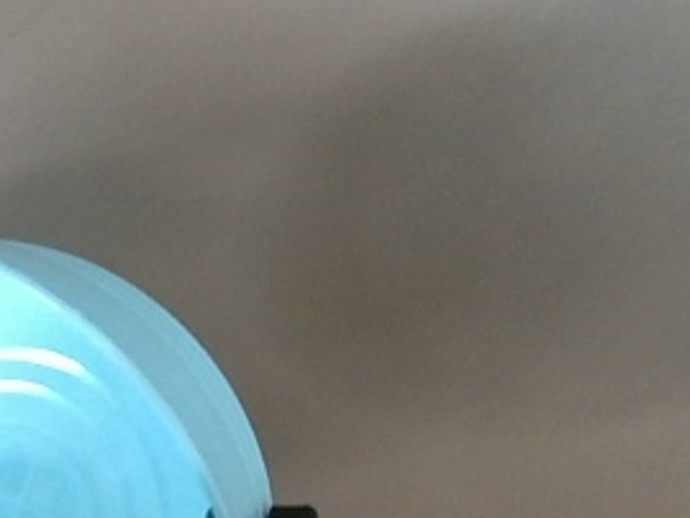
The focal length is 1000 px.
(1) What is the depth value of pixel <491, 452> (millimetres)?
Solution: approx. 302 mm
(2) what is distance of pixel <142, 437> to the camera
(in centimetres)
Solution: approx. 19.7 cm
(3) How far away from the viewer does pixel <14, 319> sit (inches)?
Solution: approx. 7.7 in
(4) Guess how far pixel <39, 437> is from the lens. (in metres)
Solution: approx. 0.202 m
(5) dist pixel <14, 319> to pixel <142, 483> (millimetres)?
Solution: approx. 41 mm
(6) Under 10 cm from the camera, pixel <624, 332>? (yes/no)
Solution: no
